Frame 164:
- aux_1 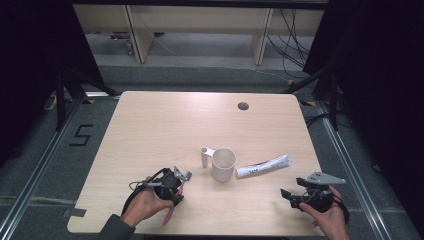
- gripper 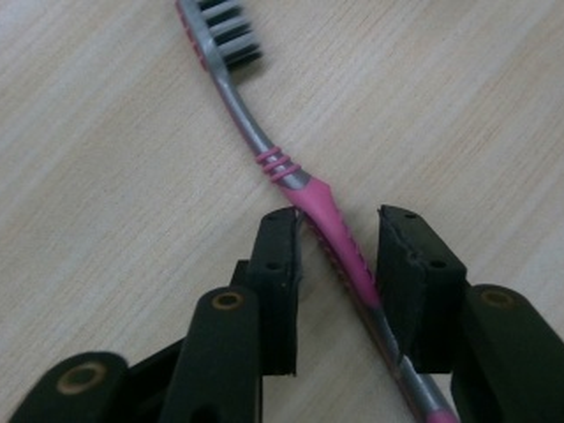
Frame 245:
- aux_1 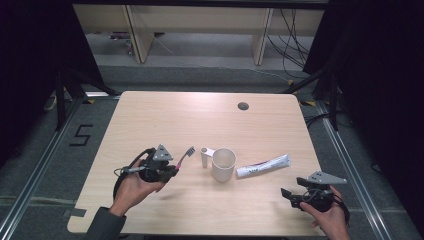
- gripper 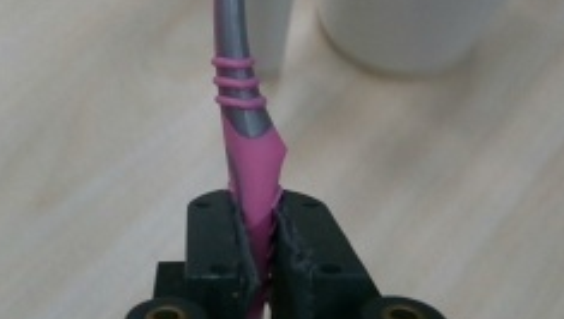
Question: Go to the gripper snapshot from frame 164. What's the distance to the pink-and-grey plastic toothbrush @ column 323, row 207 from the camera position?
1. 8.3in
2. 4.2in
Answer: 2. 4.2in

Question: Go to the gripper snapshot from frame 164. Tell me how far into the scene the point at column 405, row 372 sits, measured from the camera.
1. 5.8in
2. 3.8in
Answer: 2. 3.8in

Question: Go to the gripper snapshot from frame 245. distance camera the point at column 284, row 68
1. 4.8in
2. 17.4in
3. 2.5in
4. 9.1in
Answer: 4. 9.1in

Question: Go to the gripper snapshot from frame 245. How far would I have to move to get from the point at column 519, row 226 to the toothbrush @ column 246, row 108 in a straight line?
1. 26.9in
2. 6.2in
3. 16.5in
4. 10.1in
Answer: 2. 6.2in

